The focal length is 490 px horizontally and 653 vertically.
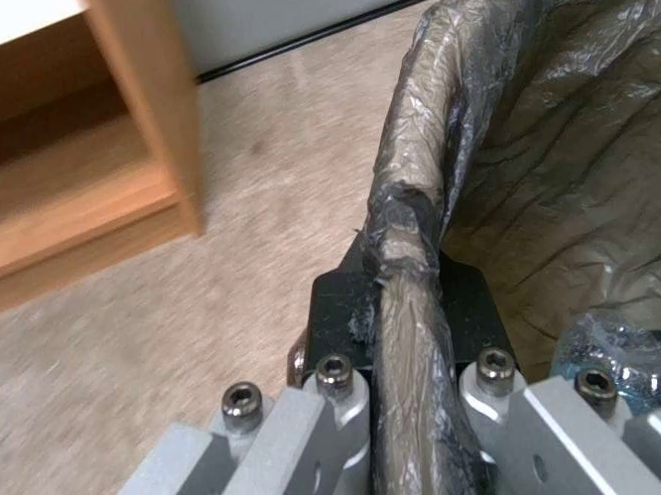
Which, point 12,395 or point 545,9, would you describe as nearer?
point 545,9

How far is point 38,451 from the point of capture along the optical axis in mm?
562

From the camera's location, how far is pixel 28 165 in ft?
2.504

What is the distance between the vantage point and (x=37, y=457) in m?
0.558

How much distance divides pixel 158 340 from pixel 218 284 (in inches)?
3.43

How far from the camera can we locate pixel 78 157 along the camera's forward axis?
74.5 centimetres

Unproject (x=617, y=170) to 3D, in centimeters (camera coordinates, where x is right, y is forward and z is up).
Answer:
(11.6, 18.9, 2.3)

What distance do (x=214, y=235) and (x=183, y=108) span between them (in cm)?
16.7

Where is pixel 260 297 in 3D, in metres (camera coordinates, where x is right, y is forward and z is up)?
(-0.085, 0.603, -0.045)

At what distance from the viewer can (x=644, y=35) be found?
162 millimetres

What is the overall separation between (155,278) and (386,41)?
45.8cm

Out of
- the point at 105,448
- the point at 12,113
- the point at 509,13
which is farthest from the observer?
the point at 12,113

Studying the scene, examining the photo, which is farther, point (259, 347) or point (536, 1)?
point (259, 347)

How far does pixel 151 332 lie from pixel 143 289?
5.7 centimetres

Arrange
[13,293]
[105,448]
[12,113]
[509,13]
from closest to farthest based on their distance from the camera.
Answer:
1. [509,13]
2. [105,448]
3. [13,293]
4. [12,113]

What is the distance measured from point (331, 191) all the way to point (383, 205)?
0.545 metres

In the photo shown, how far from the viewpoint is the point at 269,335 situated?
1.886 ft

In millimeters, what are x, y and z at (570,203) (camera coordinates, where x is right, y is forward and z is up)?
(103, 202, 14)

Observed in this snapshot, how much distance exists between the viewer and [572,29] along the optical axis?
160 millimetres

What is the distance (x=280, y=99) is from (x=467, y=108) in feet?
2.196

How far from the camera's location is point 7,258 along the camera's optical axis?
26.12 inches

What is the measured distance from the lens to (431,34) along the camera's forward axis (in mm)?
130

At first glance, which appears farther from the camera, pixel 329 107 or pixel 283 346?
pixel 329 107
